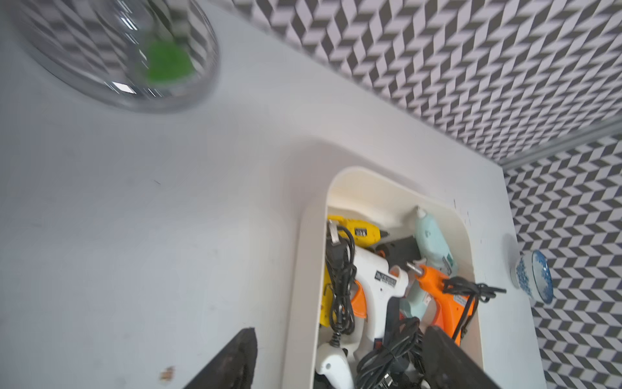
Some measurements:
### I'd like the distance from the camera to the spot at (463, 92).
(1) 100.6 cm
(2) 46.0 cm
2

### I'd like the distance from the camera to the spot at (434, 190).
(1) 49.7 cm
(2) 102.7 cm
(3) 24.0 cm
1

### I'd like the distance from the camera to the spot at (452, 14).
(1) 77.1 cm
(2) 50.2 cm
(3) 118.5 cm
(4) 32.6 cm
4

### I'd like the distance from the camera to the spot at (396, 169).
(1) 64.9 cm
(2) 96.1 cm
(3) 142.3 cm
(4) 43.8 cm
4

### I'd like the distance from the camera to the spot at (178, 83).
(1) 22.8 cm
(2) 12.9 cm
1

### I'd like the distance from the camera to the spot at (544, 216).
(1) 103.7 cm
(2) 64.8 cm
2

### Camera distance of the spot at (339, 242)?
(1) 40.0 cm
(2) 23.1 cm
2

